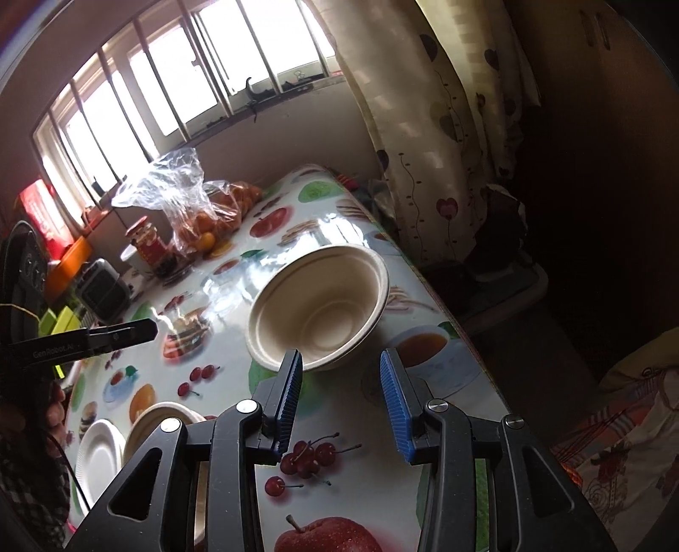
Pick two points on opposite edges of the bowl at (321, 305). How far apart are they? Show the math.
Real size ≈ 12.6 cm
Opposite edges: (259, 363), (377, 253)
Size in pixels = √((377 − 259)² + (363 − 253)²) = 161 px
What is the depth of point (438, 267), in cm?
49.5
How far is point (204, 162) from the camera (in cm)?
58.3
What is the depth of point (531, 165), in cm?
55.1
